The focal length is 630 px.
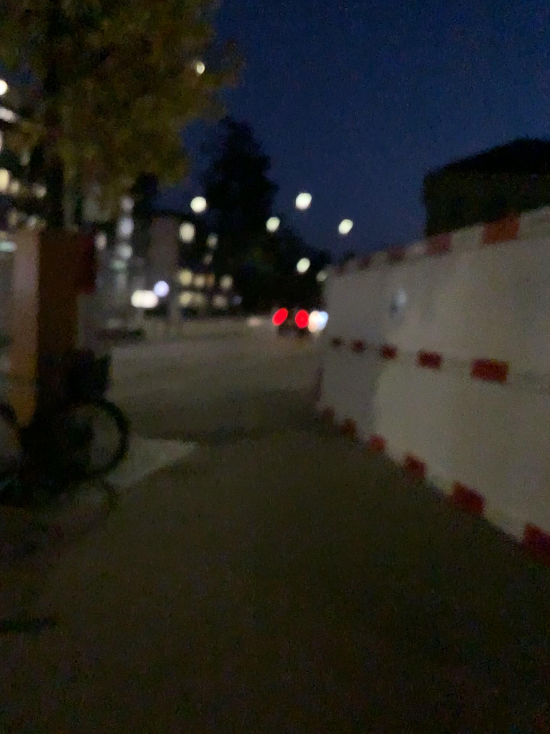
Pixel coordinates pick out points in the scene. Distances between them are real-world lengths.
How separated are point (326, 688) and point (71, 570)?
1.55m

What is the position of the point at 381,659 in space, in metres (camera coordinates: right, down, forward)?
(0.43, 1.21, 2.52)

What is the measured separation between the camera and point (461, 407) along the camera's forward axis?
4957 millimetres

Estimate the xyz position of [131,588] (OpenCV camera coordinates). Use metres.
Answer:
(-0.70, 1.12, 3.06)

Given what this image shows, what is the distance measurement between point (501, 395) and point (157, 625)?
2813 mm

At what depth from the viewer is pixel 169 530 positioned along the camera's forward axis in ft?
12.7

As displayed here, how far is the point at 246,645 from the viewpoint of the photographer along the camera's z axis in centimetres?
259

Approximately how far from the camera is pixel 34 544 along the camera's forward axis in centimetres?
355

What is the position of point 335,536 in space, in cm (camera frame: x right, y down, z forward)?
(38, 111, 391)

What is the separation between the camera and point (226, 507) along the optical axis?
4.38 meters

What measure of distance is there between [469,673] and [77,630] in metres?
1.61

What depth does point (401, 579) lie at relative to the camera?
330cm

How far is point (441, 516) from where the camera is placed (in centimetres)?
442

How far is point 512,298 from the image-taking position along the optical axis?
4.25 meters

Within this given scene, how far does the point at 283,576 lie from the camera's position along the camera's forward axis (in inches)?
129

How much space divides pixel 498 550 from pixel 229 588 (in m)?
1.75
